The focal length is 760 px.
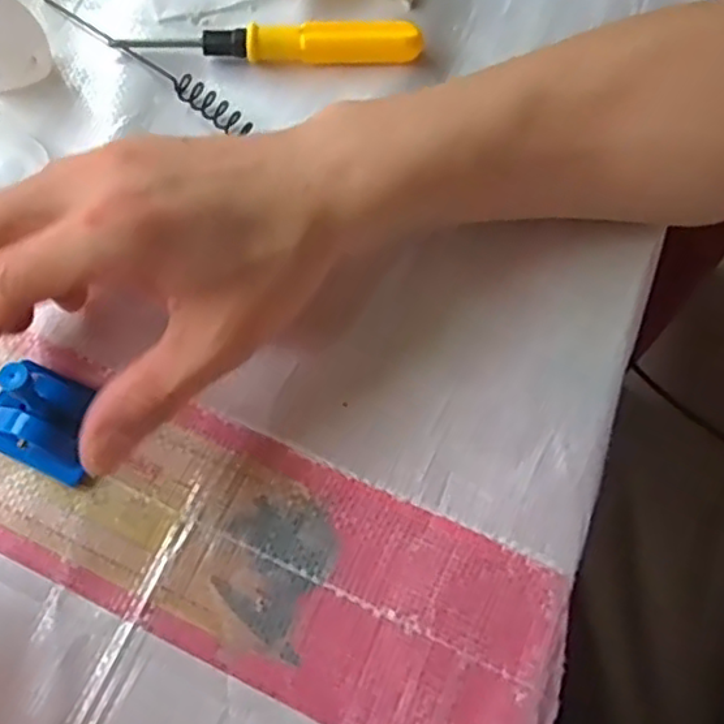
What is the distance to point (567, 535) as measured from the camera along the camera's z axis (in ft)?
0.947

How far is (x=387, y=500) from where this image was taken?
0.283m

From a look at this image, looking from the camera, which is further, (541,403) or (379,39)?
(379,39)

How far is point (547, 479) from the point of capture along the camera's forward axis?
0.293m

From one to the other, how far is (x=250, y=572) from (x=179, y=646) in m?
0.032

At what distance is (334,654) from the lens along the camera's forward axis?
26.8 centimetres

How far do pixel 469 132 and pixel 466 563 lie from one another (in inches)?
5.86

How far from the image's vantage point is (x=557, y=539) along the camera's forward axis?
28.7 centimetres

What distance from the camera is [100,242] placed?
0.740 ft

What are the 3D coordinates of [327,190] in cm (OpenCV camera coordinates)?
(-1.2, -5.8, 25.1)

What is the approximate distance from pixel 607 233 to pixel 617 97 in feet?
0.199

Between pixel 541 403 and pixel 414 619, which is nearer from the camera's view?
pixel 414 619

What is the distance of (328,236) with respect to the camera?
0.834 ft

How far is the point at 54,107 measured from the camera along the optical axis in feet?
1.080

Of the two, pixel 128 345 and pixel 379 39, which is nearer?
pixel 128 345

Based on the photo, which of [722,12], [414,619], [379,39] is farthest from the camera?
[379,39]

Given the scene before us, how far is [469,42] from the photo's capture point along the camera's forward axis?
14.17 inches

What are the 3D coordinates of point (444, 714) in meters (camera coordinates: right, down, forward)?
(0.025, 0.109, 0.265)

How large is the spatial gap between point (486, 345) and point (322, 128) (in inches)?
4.19

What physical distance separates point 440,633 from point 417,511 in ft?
0.127

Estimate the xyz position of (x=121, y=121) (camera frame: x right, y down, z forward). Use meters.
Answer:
(-0.110, -0.109, 0.326)

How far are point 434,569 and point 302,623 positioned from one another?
4.8 centimetres

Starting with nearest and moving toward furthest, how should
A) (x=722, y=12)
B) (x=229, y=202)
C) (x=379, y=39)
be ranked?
1. (x=229, y=202)
2. (x=722, y=12)
3. (x=379, y=39)
